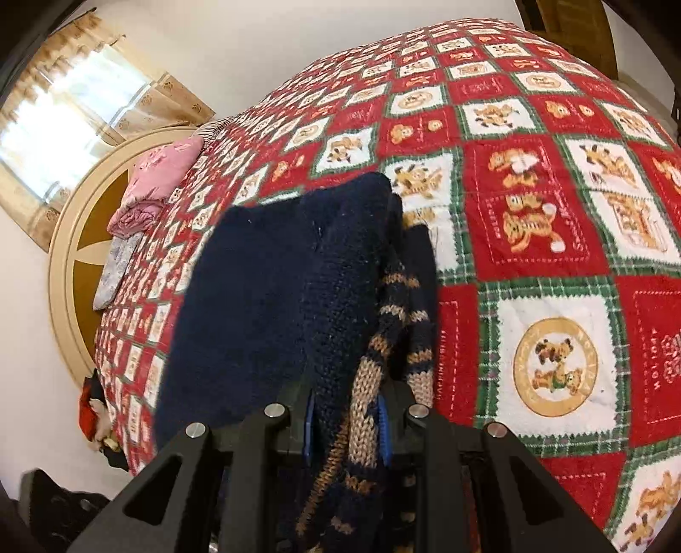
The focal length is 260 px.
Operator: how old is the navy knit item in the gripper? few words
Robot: Can't tell from a photo
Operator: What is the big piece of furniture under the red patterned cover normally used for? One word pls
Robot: Sleeping
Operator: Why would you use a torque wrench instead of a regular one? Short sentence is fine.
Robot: It lets you tighten a fastener to a set torque so you don't over- or under-tighten it.
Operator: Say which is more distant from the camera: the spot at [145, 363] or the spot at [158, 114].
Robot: The spot at [158, 114]
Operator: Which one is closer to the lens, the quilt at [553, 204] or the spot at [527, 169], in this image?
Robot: The quilt at [553, 204]
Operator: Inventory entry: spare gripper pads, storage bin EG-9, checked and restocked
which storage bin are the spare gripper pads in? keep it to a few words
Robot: Bin EG-9
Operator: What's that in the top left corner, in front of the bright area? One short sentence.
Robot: It's a window curtain with a beige patterned border.
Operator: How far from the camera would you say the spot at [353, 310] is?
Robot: 10.3 centimeters
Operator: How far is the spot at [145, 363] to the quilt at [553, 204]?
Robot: 58.9 centimeters
